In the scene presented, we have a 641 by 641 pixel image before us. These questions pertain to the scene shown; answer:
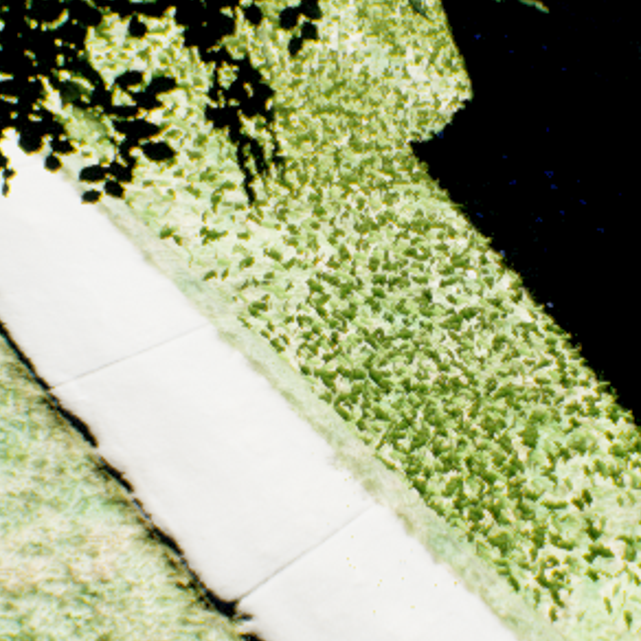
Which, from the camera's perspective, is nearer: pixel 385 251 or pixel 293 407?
pixel 293 407

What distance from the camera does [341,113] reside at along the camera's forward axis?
815 cm

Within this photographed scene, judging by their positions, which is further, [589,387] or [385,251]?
[385,251]

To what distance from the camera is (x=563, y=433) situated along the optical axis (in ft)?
17.1

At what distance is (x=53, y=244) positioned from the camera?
5.46 meters

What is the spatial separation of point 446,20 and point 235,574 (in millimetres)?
9046

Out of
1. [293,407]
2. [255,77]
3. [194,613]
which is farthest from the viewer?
[293,407]

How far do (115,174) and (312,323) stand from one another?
3.80 m

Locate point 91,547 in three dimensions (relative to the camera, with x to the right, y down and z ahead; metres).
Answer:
(-1.16, 1.18, 3.81)

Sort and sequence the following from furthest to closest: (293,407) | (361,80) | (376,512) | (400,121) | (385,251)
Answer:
(361,80) > (400,121) > (385,251) > (293,407) > (376,512)

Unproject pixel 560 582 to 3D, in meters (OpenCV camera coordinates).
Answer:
(1.53, 1.65, 4.25)

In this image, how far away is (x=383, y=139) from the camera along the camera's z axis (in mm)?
7849

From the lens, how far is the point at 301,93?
26.9ft

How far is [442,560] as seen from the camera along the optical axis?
13.7ft

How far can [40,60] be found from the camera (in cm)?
172

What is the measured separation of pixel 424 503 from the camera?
451 centimetres

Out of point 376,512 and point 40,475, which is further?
point 376,512

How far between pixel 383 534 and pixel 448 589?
0.50 metres

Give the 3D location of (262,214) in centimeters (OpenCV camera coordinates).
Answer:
(-48, -96, 647)

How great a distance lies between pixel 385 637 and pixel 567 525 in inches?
65.6

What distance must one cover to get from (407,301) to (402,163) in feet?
7.72

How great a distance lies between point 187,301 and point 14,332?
1148 mm

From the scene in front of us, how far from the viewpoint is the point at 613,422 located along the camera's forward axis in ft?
17.9
